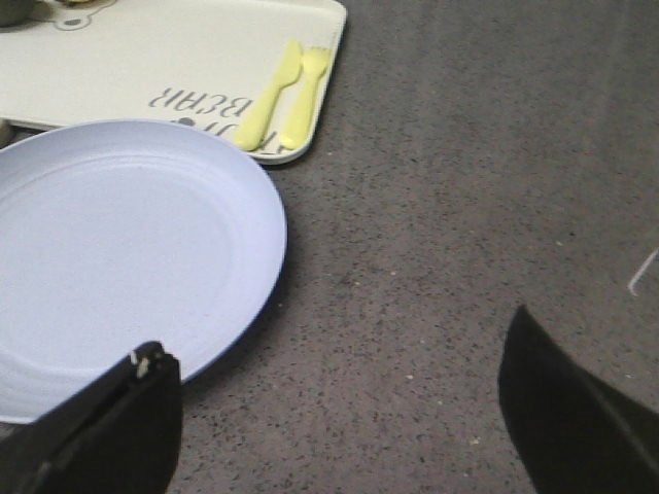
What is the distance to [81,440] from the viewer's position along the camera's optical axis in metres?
0.077

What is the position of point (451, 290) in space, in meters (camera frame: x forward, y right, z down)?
(0.326, 0.080, 0.036)

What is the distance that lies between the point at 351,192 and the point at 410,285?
9.0 centimetres

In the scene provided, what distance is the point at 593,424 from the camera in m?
0.079

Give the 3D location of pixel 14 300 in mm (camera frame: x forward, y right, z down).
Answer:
(306, -186, 39)

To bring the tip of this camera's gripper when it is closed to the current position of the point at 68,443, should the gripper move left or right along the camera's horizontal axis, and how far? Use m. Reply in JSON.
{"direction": "left", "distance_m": 0.041}

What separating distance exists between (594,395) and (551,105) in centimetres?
43.3

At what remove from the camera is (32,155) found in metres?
0.360

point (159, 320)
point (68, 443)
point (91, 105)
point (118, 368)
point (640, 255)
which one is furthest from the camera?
point (91, 105)

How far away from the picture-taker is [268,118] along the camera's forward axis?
16.56 inches

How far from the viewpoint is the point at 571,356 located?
29.9cm

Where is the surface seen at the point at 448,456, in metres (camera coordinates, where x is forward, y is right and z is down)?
(0.260, 0.062, 0.113)

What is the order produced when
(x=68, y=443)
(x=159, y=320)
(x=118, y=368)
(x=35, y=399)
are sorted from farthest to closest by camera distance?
1. (x=159, y=320)
2. (x=35, y=399)
3. (x=118, y=368)
4. (x=68, y=443)

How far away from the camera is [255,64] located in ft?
1.569

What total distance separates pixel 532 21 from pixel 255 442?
0.525 m

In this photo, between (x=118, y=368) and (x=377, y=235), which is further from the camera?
(x=377, y=235)

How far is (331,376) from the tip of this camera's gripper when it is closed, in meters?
0.176

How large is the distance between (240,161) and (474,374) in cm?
20.6

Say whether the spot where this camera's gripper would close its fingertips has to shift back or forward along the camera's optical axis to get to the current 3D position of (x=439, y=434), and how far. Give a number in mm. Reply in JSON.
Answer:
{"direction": "forward", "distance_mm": 151}

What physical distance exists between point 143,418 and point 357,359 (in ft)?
0.674

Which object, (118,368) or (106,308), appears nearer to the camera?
(118,368)

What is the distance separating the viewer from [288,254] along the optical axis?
1.119 ft

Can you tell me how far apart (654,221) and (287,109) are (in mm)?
295

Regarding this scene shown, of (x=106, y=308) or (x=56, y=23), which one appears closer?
(x=106, y=308)

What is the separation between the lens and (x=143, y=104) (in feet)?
1.424

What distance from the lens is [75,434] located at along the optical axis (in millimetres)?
77

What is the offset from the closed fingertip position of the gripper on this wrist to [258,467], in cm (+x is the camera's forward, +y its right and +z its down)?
(13.7, -3.6, 8.4)
